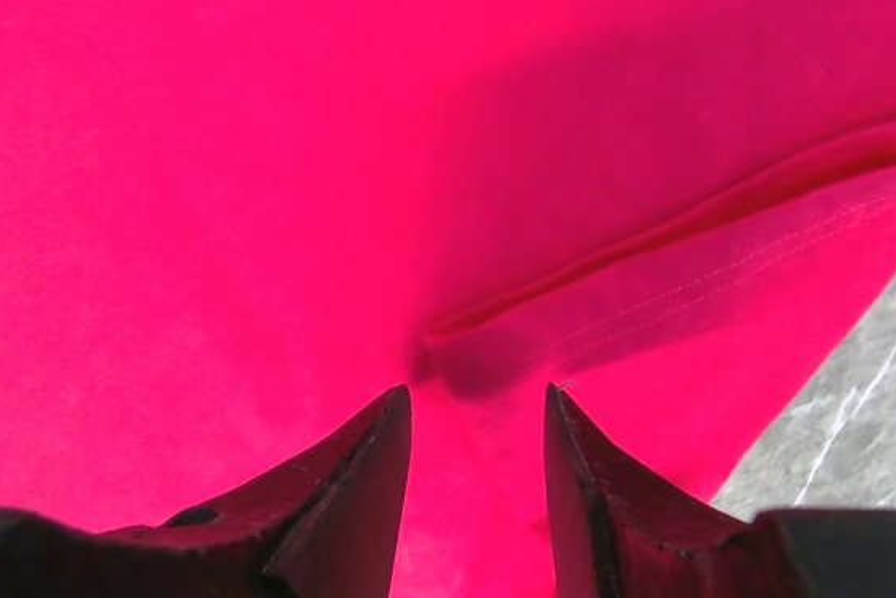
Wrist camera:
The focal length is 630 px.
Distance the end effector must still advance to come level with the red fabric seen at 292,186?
2.5 cm
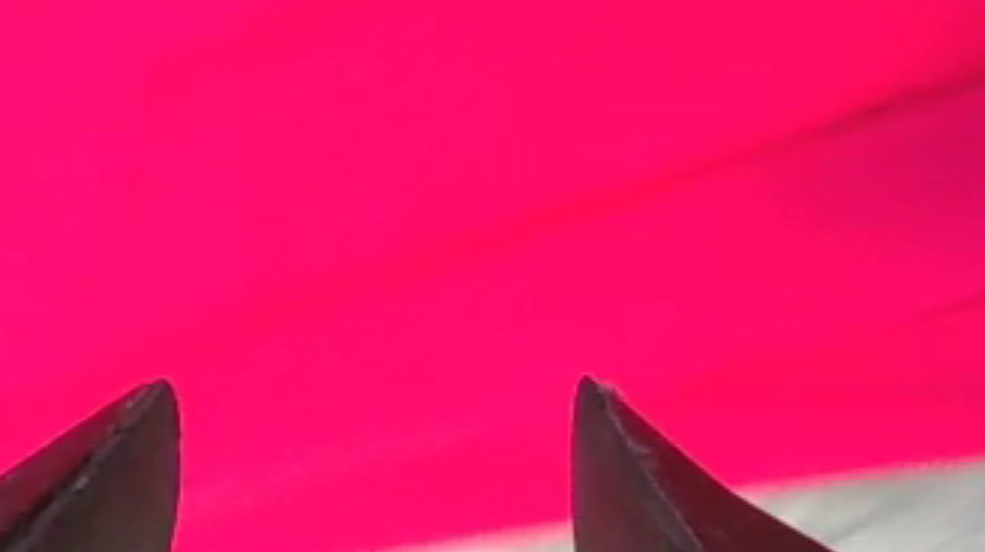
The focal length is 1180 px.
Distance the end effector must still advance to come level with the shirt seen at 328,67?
11.0 cm
